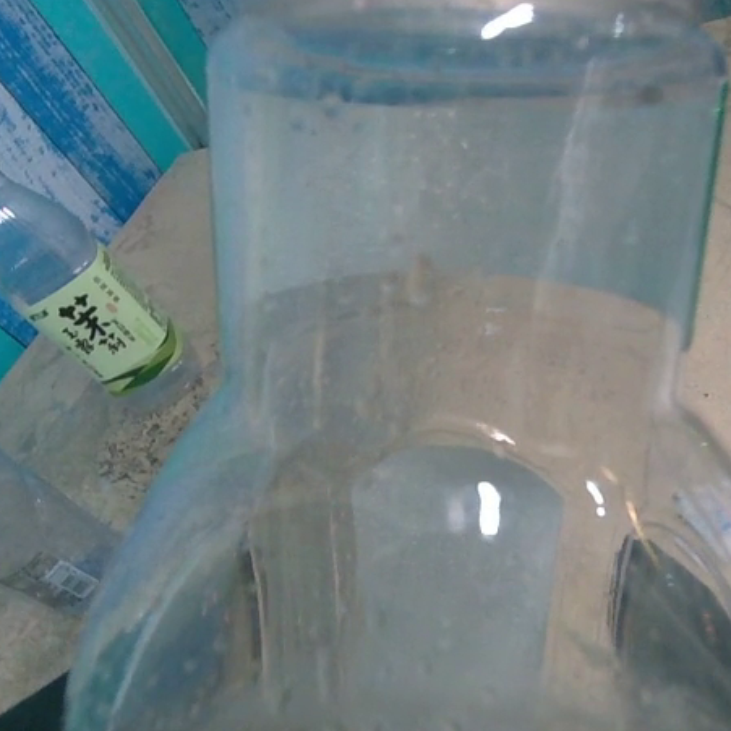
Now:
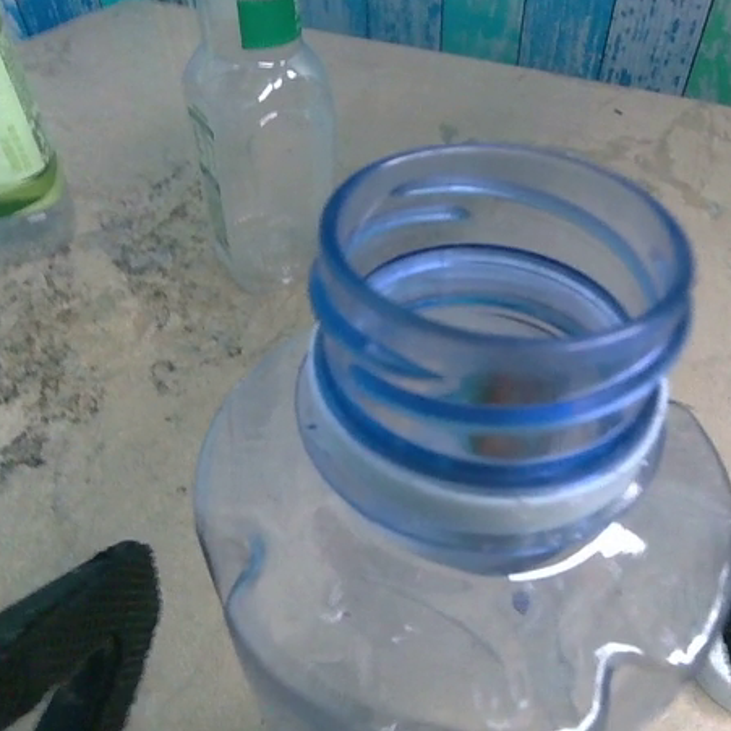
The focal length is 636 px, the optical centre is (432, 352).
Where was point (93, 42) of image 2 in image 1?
[165, 207]
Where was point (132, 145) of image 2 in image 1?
[217, 281]
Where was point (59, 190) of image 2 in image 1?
[180, 342]
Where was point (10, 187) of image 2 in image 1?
[151, 356]
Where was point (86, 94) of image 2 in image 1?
[175, 253]
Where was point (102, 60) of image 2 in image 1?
[176, 220]
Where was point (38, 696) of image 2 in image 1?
on the gripper
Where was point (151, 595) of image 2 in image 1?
on the gripper
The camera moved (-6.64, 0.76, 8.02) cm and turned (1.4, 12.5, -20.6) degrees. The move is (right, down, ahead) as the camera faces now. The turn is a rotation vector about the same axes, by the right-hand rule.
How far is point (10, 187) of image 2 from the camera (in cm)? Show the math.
Same point in image 1: (151, 356)
Lens distortion: small
Corrected for the turn = (151, 356) rotated by (-1.4, -12.5, 20.6) degrees = (-15, 234)
Shift in y = 234 − 187 = 47 px
Pixels from centre = 234 − 352 = -118 px
Depth = (focal length × move down − pixels from centre × move ahead) / shift = (636 × 0.76 − (-118) × 8.02) / 47 = (483.36 − (-946.36)) / 47 = 1429.72 / 47 = 30.4 cm
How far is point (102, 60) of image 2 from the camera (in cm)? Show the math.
Same point in image 1: (176, 220)
Lens distortion: small
Corrected for the turn = (176, 220) rotated by (-1.4, -12.5, 20.6) degrees = (73, 106)
Shift in y = 106 − 60 = 46 px
Pixels from centre = 106 − 352 = -246 px
Depth = (focal length × move down − pixels from centre × move ahead) / shift = (636 × 0.76 − (-246) × 8.02) / 46 = (483.36 − (-1972.92)) / 46 = 2456.28 / 46 = 53.4 cm
